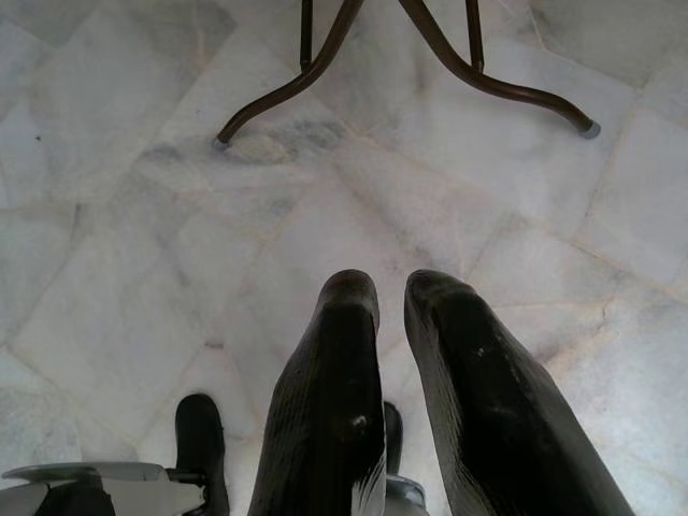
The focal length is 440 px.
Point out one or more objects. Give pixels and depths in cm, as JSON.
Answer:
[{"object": "dark metal table legs", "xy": [321, 65], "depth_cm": 58.6}, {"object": "marble floor", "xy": [129, 215], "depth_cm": 78.3}]

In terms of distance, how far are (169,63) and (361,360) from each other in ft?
3.180

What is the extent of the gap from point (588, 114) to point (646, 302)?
0.314 m

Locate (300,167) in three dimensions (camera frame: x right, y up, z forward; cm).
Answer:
(-7.7, 15.3, 75.3)

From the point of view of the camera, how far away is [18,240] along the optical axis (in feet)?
2.662

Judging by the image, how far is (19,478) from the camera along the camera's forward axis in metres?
0.369

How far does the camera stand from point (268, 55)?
0.832 meters

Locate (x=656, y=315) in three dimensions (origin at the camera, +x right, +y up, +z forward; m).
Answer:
(0.451, -0.086, 0.627)

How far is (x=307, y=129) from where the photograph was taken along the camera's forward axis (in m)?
0.770

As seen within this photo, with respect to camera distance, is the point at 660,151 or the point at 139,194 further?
the point at 139,194

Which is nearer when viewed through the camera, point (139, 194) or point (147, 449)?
point (147, 449)

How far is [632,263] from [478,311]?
0.705 m

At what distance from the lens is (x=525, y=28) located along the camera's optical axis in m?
0.767

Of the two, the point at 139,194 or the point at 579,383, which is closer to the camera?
the point at 579,383

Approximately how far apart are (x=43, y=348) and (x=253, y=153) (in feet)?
1.615

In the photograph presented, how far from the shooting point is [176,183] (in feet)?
2.575

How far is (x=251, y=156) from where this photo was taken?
77.4cm

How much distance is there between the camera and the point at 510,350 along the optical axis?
66 mm
